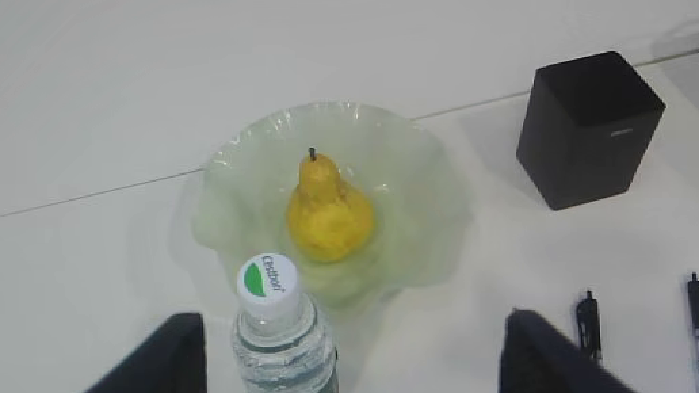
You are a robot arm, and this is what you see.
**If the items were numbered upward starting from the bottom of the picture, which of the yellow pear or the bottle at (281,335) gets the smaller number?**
the bottle

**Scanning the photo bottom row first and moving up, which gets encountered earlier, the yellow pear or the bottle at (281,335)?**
the bottle

